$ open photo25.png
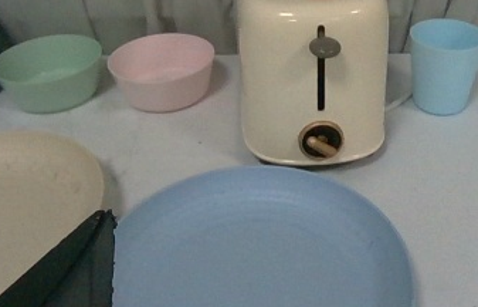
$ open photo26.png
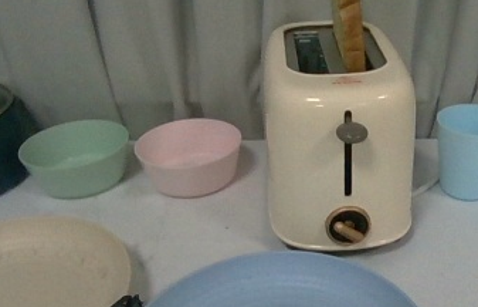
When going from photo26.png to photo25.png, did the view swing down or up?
down
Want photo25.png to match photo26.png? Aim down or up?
up
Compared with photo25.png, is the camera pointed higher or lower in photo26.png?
higher
